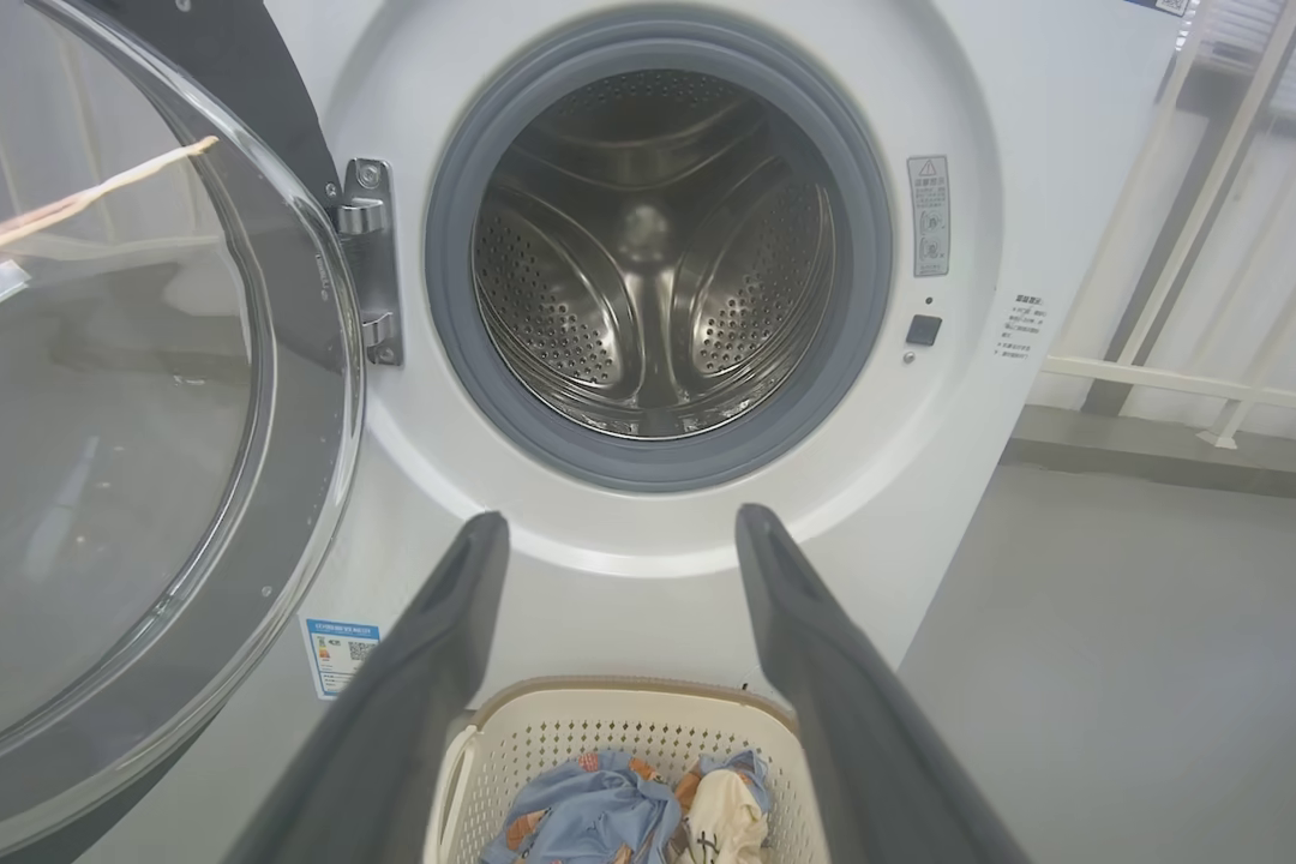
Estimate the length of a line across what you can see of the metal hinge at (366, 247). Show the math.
Actual size: about 13.8 cm
Opposite edges: (358, 158), (377, 363)
Apparent size = sqrt((377 - 358)^2 + (363 - 158)^2) = 206 px
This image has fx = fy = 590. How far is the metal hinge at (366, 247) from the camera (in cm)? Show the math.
Depth = focal length * actual size / apparent size = 590 * 13.8 / 206 = 39.5 cm
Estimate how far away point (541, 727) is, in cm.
52.7
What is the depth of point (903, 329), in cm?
44.5
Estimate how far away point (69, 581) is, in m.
0.248
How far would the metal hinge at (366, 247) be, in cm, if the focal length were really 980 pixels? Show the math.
Depth = focal length * actual size / apparent size = 980 * 13.8 / 206 = 65.7 cm
